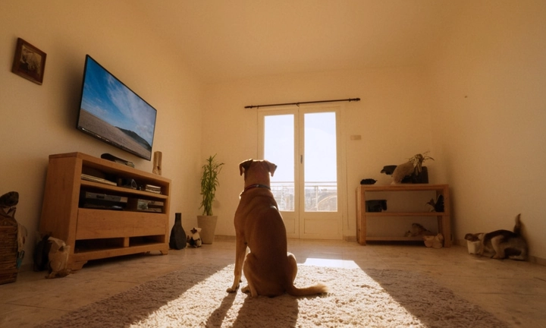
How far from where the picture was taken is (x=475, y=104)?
333 centimetres

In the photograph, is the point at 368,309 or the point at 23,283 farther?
the point at 23,283

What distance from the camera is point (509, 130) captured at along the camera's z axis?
274 centimetres

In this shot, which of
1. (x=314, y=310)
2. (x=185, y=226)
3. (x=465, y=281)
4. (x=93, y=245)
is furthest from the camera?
(x=185, y=226)

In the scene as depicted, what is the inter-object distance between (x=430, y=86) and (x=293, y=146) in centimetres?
240

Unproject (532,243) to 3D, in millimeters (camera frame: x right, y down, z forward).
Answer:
(2271, 693, 2488)

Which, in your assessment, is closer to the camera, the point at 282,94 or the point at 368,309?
the point at 368,309

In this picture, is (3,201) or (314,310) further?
(3,201)

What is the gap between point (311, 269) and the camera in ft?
6.81

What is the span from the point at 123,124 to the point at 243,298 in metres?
2.28

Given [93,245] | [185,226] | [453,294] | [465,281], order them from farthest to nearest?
[185,226] > [93,245] > [465,281] > [453,294]

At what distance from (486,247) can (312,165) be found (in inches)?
102

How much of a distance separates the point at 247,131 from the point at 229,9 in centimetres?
208

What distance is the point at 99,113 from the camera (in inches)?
97.7

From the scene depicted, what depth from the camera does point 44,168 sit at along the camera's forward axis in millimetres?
2109

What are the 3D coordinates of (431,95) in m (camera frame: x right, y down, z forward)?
(2.53, -1.09, 4.54)

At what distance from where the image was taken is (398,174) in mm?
4039

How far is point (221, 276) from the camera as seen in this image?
5.86 ft

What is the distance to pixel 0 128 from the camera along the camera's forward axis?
1824 mm

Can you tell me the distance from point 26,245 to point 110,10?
7.77 ft

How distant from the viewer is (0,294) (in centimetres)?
134

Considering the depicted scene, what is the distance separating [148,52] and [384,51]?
3.40 m

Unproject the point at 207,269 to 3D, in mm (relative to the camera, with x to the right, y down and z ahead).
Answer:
(-470, 753, 2041)
